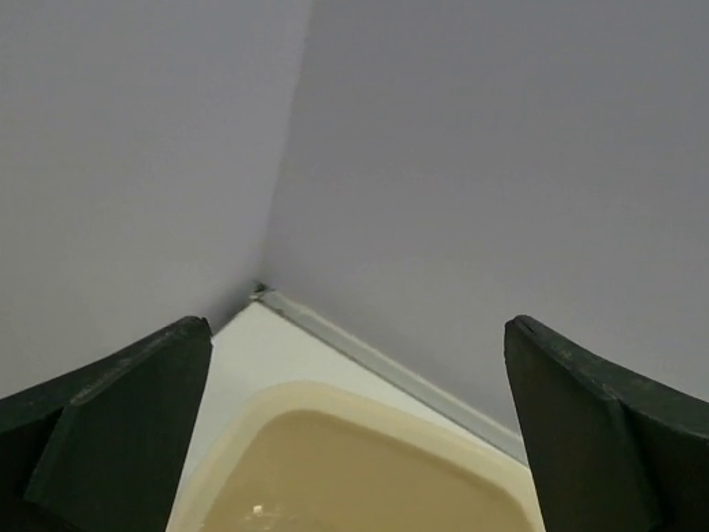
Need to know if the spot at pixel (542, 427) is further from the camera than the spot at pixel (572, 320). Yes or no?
no
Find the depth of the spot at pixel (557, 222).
0.519 metres
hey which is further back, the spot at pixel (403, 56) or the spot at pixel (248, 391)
the spot at pixel (248, 391)
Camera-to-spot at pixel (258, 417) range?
0.303 metres
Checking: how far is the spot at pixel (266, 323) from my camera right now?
0.703 metres
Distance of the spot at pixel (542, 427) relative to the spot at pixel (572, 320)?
0.486 metres
